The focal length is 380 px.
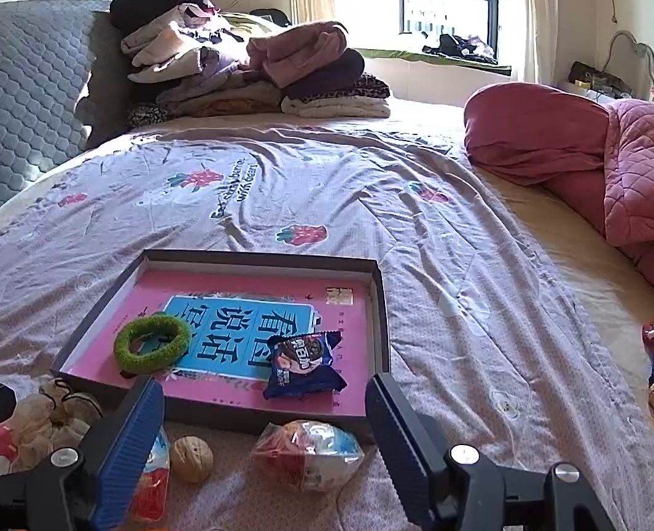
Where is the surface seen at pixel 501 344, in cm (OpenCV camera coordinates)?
(18.9, 8.1, 36.7)

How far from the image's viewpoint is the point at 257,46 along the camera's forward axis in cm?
115.6

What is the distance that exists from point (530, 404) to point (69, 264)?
0.601 meters

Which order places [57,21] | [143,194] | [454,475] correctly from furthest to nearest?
[57,21] → [143,194] → [454,475]

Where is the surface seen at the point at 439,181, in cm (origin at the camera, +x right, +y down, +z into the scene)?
(22.8, -16.8, 72.3)

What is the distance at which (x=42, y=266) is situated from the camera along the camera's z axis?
0.445 meters

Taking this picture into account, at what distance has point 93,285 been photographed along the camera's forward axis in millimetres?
417

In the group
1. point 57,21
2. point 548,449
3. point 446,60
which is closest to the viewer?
point 548,449

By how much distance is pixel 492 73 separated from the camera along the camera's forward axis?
2.477m

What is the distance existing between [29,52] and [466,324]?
125.6 centimetres

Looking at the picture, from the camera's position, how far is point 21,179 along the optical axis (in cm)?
74.1

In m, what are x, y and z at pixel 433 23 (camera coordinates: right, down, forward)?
(1.066, -2.204, 2.849)

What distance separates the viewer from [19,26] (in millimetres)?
651

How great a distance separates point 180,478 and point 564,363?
37.2 centimetres

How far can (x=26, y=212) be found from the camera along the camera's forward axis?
23.35 inches

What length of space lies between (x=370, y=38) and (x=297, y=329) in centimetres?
304.9

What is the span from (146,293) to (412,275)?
1.089 ft

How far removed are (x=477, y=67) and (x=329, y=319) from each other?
2889 mm

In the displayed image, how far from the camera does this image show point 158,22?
1.123m

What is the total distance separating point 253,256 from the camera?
1.482 feet

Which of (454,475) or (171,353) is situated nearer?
(454,475)

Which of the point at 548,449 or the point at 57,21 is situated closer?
the point at 548,449

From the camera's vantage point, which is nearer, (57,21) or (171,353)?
(171,353)
